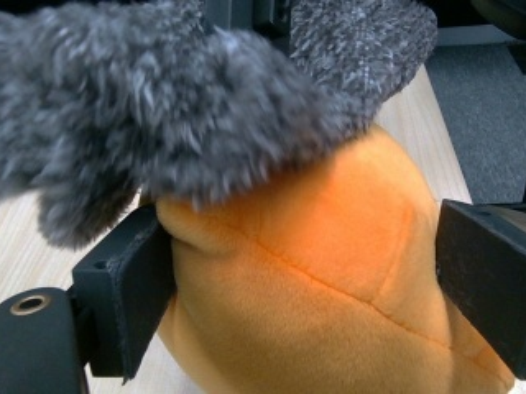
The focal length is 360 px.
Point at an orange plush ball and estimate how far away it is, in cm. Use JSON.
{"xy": [314, 288], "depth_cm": 8.1}
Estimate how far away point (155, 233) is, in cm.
7.8
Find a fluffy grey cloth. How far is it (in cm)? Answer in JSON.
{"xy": [158, 107], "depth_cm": 7.1}
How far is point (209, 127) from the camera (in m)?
0.075
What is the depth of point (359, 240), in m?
0.084
